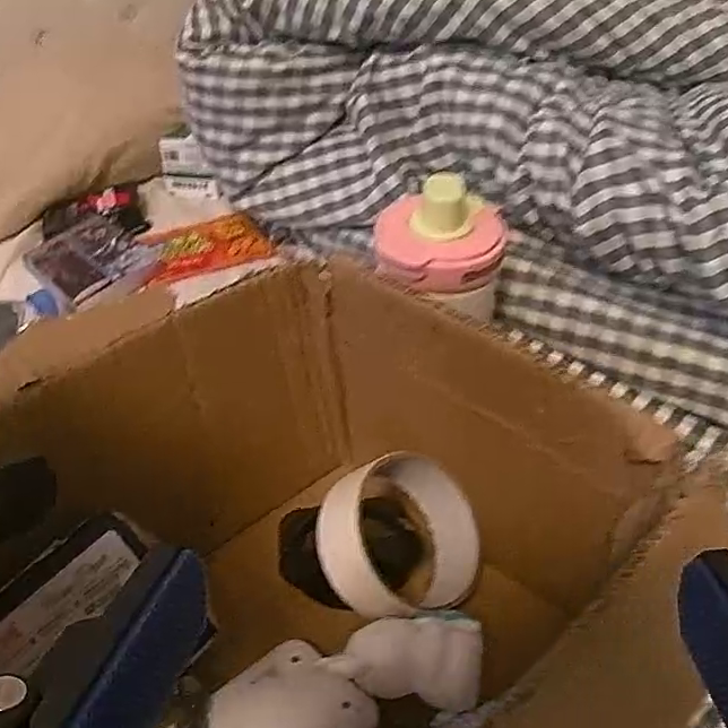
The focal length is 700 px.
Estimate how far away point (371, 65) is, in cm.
57.3
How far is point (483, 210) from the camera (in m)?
0.46
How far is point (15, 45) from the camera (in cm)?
96.3
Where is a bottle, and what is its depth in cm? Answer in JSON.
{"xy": [442, 244], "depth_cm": 42.5}
